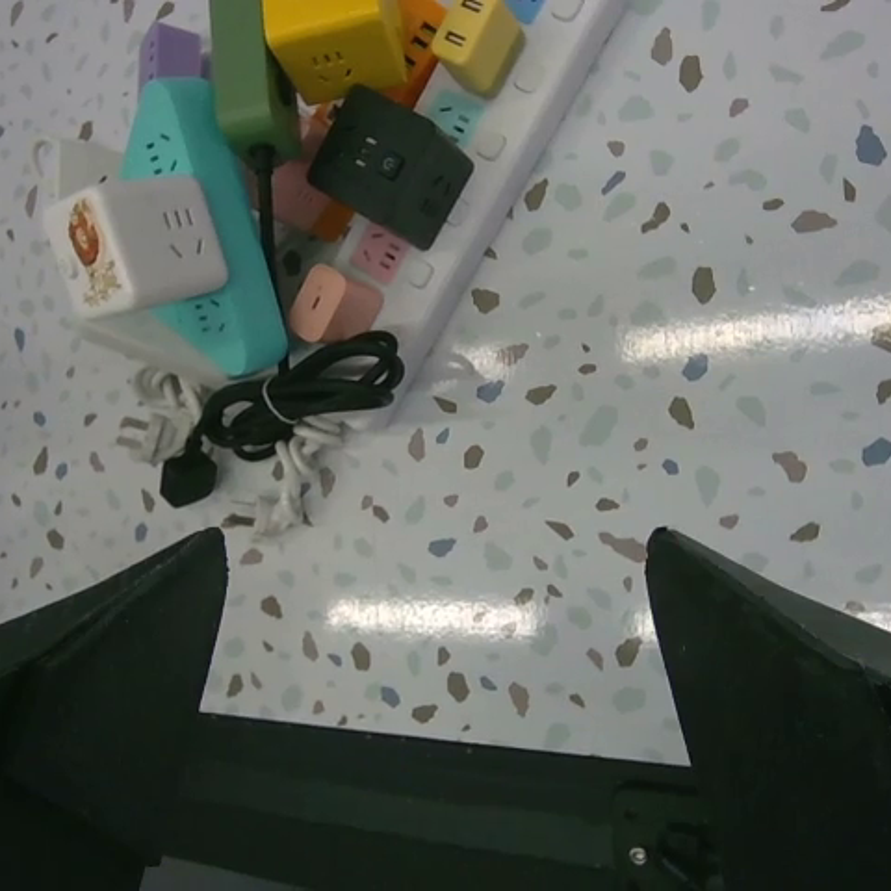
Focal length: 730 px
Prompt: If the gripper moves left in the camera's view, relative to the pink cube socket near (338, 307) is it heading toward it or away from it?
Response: toward it

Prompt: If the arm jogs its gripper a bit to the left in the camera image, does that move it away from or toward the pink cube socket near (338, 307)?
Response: toward

